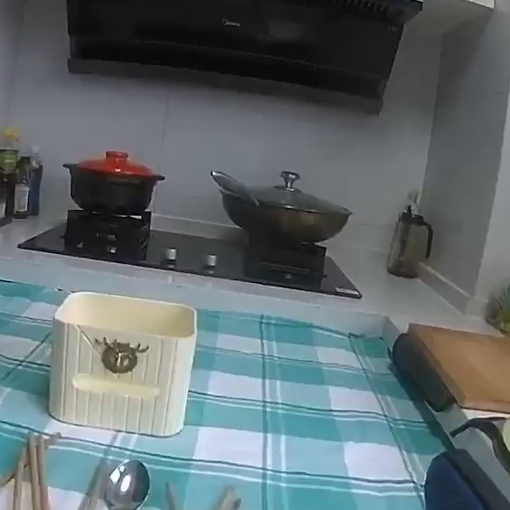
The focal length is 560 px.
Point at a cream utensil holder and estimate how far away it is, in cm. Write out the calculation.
Position in the image: (120, 352)
Opposite edges: (51, 354), (191, 372)
Apparent size = sqrt((191 - 51)^2 + (372 - 354)^2) = 141 px
Physical size: about 16.0 cm
Distance = focal length * physical size / apparent size = 560 * 16.0 / 141 = 63.5 cm
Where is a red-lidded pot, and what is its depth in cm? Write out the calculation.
Position in the image: (110, 184)
Opposite edges: (71, 177), (154, 186)
Apparent size = sqrt((154 - 71)^2 + (186 - 177)^2) = 83 px
Physical size: about 20.4 cm
Distance = focal length * physical size / apparent size = 560 * 20.4 / 83 = 137.6 cm
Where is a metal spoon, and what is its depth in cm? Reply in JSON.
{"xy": [125, 490], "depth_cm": 50.0}
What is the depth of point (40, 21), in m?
1.528
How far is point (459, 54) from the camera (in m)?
1.310
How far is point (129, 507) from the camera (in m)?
0.490
